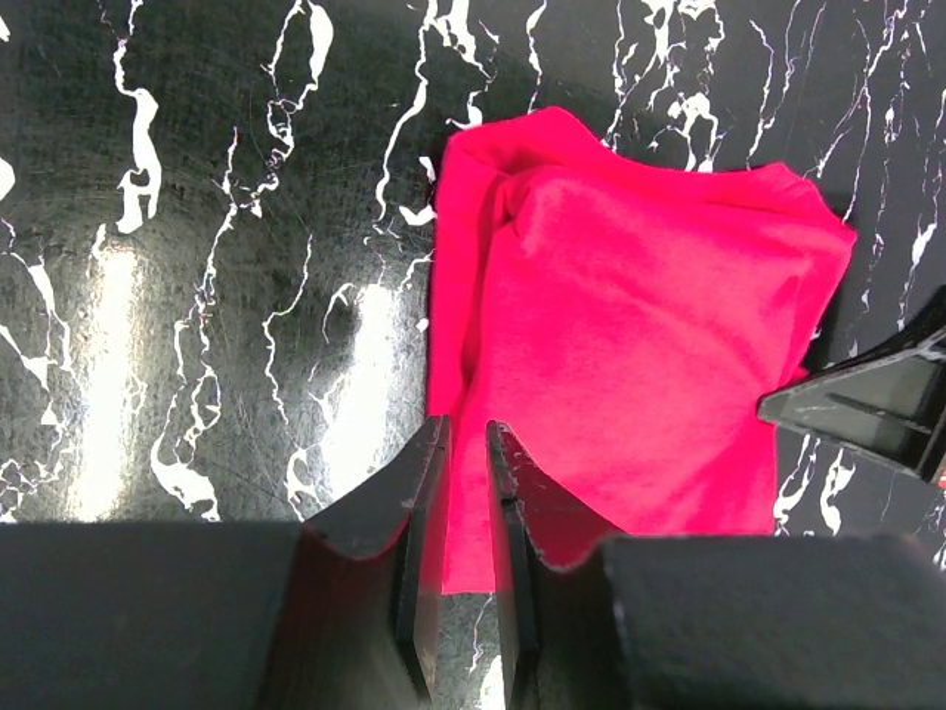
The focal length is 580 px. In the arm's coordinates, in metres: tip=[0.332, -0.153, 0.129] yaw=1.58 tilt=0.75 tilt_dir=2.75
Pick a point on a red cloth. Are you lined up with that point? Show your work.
Red cloth: pixel (623, 302)
Spot straight below the gripper: (379, 356)
Error right in the image: about 0.109 m
Error up in the image: about 0.024 m
Image right, in the arm's axes = (cos(yaw), sin(yaw)) = (cos(1.58), sin(1.58)) = (-0.009, 1.000)
Image up, in the arm's axes = (-sin(yaw), cos(yaw)) = (-1.000, -0.009)
Move = error right * image right + error up * image up = 0.109 * (-0.009, 1.000) + 0.024 * (-1.000, -0.009) = (-0.025, 0.109) m
Target = tip + move = (0.332, -0.153) + (-0.025, 0.109) = (0.307, -0.044) m
Distance to move = sqrt((-0.025)^2 + 0.109^2) = 0.112 m
Lined up (within 0.02 m)? 0.112 >= 0.02, so no
